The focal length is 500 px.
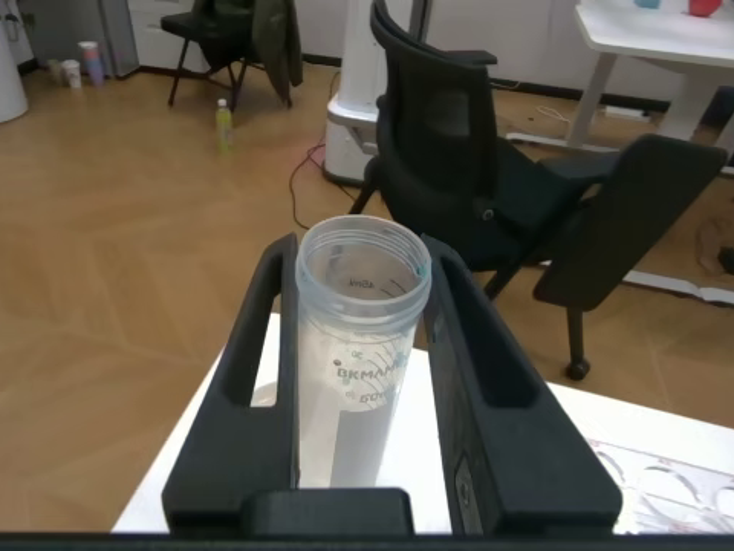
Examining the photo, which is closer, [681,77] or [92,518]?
[92,518]

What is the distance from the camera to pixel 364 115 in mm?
1789

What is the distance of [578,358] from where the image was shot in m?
1.303

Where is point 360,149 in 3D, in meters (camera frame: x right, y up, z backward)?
(-0.031, 0.477, -1.874)

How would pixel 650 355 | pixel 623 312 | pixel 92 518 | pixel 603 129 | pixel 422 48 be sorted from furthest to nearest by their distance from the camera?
1. pixel 603 129
2. pixel 623 312
3. pixel 650 355
4. pixel 92 518
5. pixel 422 48

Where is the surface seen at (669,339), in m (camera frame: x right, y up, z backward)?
(0.857, -0.181, -1.496)

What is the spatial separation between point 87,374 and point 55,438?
180 mm

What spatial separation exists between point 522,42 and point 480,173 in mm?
2328

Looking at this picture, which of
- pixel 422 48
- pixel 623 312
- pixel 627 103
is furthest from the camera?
pixel 627 103

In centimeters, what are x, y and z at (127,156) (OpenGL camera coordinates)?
(-101.5, 50.3, -199.5)

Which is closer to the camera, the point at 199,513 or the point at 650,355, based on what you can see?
the point at 199,513

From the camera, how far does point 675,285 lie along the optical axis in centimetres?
165.0

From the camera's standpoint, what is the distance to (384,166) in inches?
44.15

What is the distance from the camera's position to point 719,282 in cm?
172.7

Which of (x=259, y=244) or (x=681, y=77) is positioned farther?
(x=681, y=77)

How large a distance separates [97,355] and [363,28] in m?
1.313

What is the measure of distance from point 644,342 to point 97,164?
2054 millimetres

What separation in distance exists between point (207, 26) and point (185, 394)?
5.573 feet

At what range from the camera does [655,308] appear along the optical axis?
5.210ft

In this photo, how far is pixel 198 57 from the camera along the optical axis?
2.602 m

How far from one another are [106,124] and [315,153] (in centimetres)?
101.3

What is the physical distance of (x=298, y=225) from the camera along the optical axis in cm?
173.8

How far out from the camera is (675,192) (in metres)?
0.845
